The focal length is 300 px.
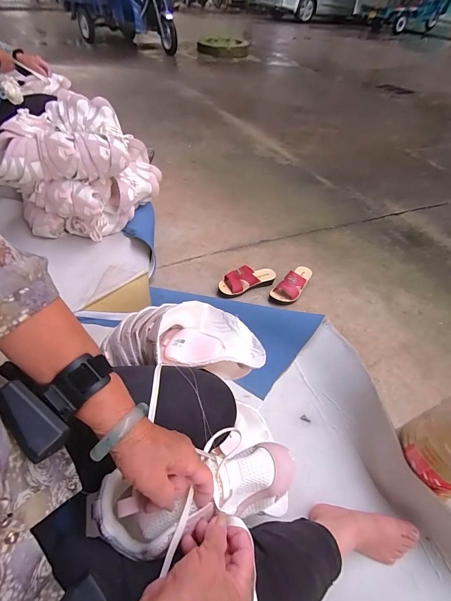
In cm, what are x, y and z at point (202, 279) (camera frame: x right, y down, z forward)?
(-8.6, -7.6, 108.2)

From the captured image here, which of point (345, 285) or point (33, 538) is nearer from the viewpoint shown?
point (33, 538)

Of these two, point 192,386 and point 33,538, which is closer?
point 33,538

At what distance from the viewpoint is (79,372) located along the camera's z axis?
267 millimetres

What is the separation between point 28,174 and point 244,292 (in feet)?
2.63

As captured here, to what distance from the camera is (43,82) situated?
1.24 meters

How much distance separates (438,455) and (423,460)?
3.6cm

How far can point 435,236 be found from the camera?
1.49 metres

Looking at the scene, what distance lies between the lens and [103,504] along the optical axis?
1.061 ft

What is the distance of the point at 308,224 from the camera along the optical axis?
4.775 feet

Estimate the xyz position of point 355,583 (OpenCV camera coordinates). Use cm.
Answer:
(24.5, 53.5, 54.7)

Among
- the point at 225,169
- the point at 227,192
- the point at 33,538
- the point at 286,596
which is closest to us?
the point at 33,538

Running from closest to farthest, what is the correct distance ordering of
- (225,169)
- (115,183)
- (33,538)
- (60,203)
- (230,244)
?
(33,538), (60,203), (115,183), (230,244), (225,169)

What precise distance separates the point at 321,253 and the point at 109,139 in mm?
917

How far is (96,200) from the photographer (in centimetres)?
105.6

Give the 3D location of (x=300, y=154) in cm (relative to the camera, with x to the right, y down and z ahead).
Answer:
(52.1, -102.4, 211.2)

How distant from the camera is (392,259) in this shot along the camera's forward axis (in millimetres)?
1312

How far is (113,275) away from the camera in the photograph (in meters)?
1.04

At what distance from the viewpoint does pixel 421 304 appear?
1136mm

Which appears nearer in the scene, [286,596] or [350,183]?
[286,596]

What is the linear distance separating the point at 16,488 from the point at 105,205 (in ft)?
3.54

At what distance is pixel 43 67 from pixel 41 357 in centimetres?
153.5

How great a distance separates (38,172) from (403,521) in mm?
1356
